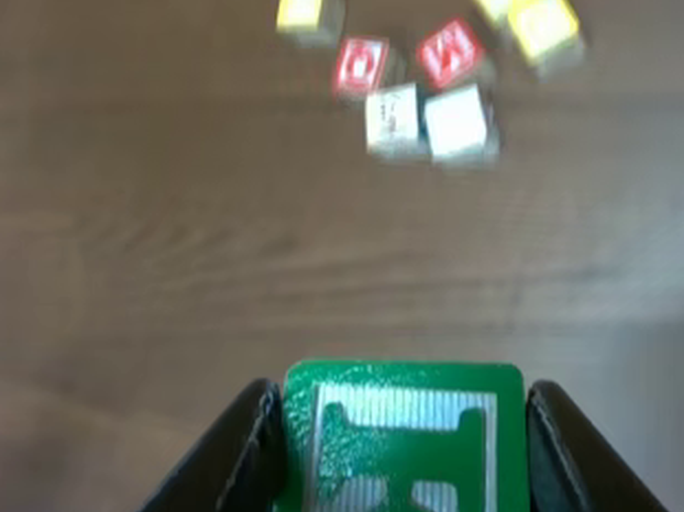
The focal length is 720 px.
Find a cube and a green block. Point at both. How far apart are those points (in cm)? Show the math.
Cube: pixel (311, 5), depth ≈ 43.5 cm
Green block: pixel (403, 429), depth ≈ 8.8 cm
Offset in the image plane ≈ 13.9 cm
Depth offset = 43.5 − 8.8 = 34.7 cm
Total distance = √(offset in the image plane² + depth offset²) = √(13.9² + 34.7²) = 37.4 cm
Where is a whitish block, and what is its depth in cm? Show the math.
Location: (462, 137)
Opposite edges: (453, 90), (468, 164)
Size in the image = √((468 − 453)² + (164 − 90)²) = 76 px
Physical size ≈ 4.0 cm
Depth = focal length × physical size / size in the image = 720 × 4.0 / 76 = 37.9 cm
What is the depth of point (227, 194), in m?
0.461
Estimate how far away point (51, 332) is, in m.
0.491
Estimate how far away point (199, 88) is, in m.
0.494
